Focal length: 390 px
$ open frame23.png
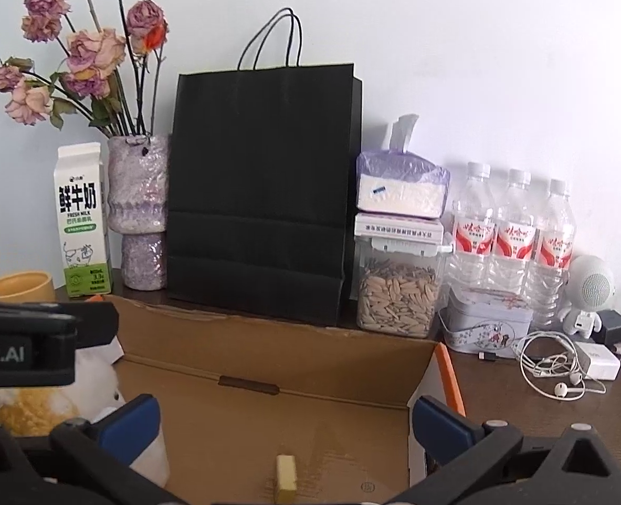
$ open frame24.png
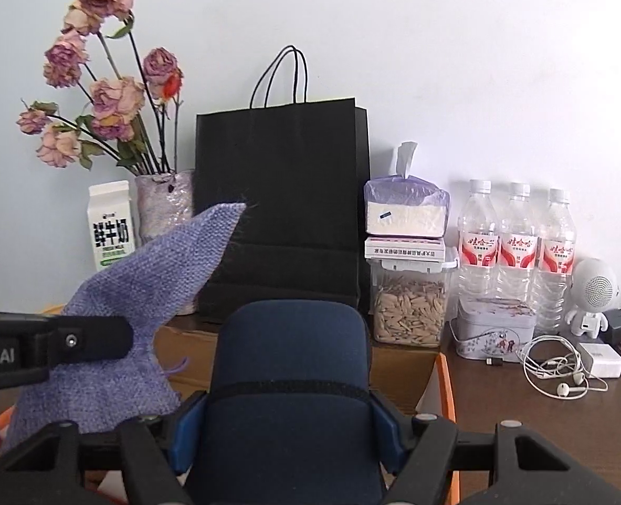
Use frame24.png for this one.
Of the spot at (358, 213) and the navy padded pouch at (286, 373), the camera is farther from the spot at (358, 213).
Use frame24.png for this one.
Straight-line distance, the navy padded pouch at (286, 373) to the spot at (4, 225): 48in.
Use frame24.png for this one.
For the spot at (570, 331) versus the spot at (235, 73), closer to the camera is the spot at (570, 331).
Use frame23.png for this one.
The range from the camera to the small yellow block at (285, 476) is 8in.
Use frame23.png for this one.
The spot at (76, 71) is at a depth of 16in.
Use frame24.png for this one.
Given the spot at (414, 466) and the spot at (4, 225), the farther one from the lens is the spot at (4, 225).
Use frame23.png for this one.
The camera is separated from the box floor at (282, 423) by 12in.
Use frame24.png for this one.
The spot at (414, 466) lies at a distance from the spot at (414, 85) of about 23in.
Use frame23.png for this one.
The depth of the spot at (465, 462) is 3in.
